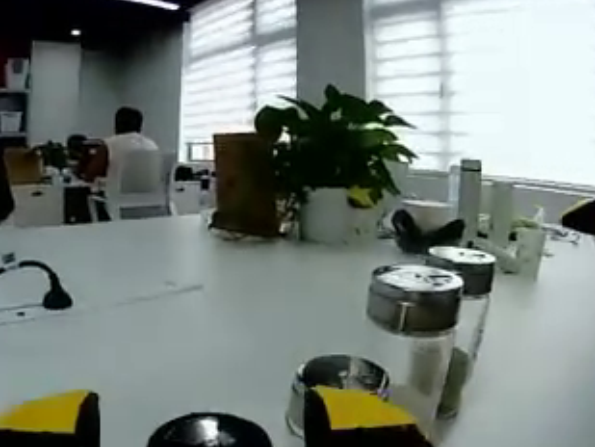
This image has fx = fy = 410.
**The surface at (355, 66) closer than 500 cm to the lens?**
yes

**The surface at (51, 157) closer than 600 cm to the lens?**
yes

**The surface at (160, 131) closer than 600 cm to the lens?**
yes

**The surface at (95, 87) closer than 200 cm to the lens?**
no

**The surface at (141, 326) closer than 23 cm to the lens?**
no

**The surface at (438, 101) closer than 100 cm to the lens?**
no

